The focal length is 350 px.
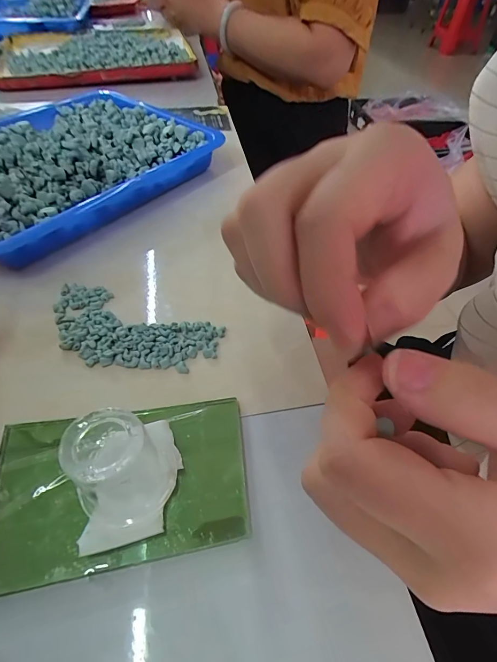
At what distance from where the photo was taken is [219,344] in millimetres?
201

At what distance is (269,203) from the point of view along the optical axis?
0.11 m

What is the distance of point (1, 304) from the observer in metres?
0.22

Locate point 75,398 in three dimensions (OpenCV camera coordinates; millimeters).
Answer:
(-86, 35, 179)

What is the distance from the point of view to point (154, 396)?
181mm

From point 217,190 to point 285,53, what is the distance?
0.46 metres

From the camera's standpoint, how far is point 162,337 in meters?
0.20

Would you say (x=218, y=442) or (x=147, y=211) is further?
(x=147, y=211)

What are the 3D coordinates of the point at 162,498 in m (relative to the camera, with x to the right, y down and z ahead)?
(-0.035, 0.069, 0.139)

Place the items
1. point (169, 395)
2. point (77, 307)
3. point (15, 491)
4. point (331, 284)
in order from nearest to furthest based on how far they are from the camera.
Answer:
point (331, 284), point (15, 491), point (169, 395), point (77, 307)

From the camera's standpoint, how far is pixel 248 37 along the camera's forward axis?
0.63 meters

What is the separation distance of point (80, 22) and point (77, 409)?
68.6cm

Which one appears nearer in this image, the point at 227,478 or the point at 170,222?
the point at 227,478

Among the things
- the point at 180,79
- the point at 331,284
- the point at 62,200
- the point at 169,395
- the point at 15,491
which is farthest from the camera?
the point at 180,79

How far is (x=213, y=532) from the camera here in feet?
0.44

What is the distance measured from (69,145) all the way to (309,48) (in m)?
0.48

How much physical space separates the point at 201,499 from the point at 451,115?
9.110ft

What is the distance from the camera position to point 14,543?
0.13 metres

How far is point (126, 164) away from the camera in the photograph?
289mm

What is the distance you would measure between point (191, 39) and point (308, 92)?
0.679 ft

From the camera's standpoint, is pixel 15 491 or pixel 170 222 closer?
pixel 15 491

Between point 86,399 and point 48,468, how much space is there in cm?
3.8

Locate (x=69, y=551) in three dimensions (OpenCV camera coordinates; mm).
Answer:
(-67, 83, 129)
